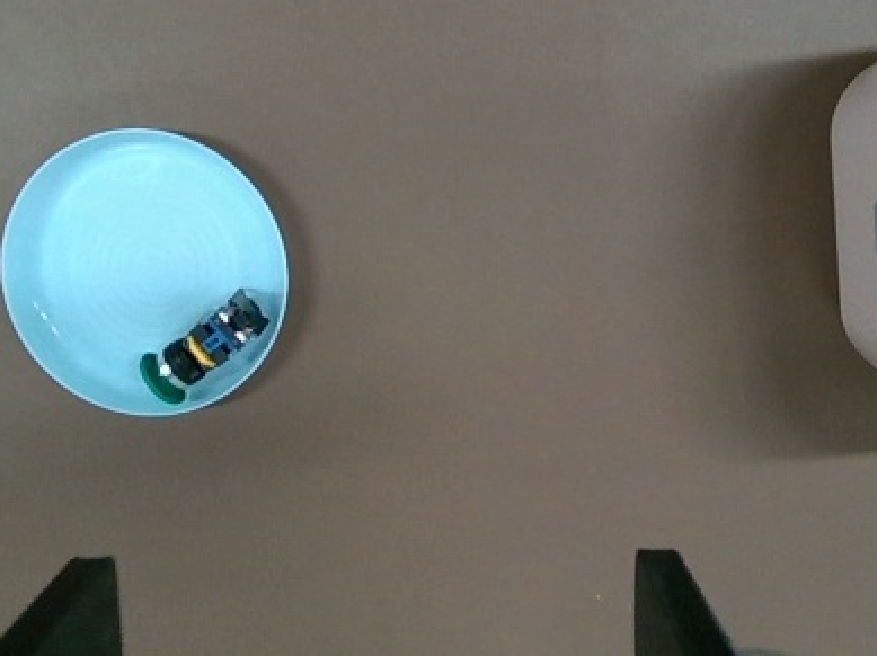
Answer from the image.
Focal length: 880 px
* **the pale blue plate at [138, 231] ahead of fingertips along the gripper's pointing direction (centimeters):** 40.2
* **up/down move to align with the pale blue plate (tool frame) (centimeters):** up: 3.4
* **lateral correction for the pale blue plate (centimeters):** left: 18.3
